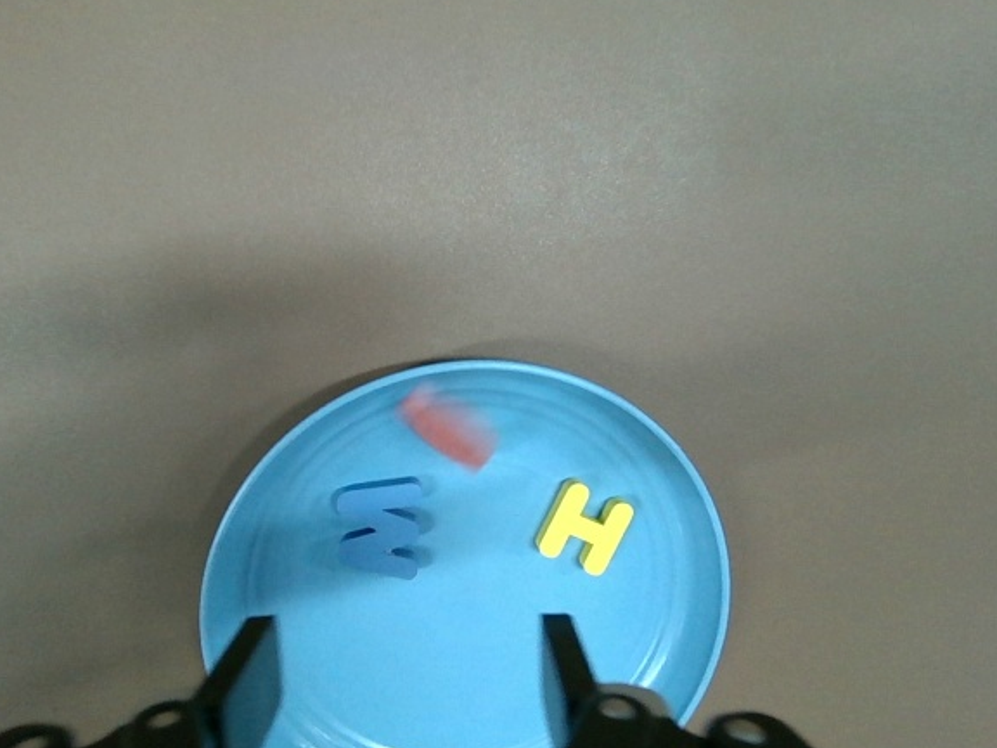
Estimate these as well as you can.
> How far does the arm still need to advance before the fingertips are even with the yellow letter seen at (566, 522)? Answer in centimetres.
9.4
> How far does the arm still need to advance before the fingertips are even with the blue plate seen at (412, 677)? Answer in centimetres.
9.8
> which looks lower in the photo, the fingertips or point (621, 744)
Point (621, 744)
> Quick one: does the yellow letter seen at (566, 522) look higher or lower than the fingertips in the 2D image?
Higher
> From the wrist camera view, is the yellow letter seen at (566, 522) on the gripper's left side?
No
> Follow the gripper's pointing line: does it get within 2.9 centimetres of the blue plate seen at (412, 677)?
No
